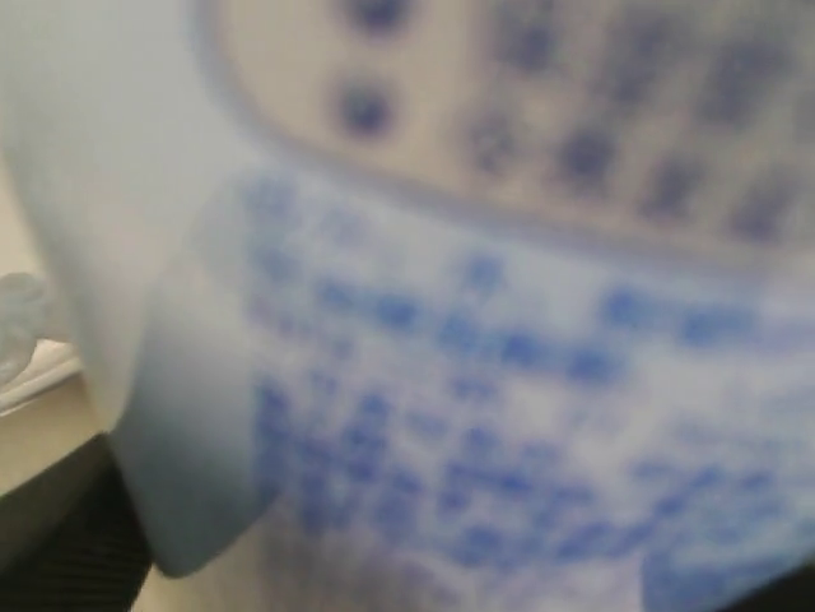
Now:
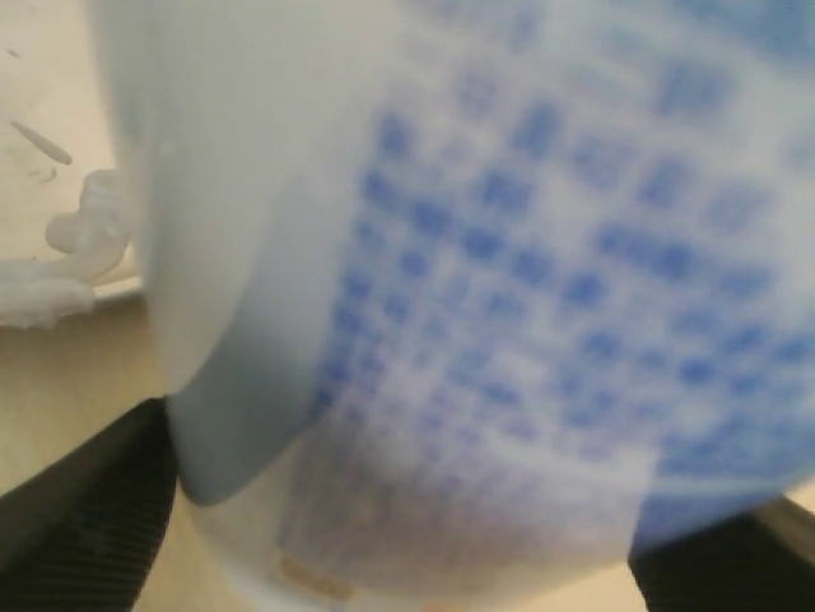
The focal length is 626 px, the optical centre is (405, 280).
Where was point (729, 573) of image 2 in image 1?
on the gripper
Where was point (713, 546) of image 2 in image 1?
on the gripper
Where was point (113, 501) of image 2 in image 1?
on the gripper
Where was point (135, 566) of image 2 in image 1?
on the gripper
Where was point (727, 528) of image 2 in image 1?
on the gripper
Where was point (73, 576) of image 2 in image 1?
on the gripper
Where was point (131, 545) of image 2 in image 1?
on the gripper
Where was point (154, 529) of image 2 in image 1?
on the gripper
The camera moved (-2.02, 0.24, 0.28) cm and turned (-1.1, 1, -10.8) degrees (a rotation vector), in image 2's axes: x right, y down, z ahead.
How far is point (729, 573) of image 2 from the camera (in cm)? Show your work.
Match in image 1: it moves with the camera, so can't triangulate
Depth ≈ 7.0 cm
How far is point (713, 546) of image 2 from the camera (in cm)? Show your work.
Match in image 1: it moves with the camera, so can't triangulate
Depth ≈ 7.5 cm
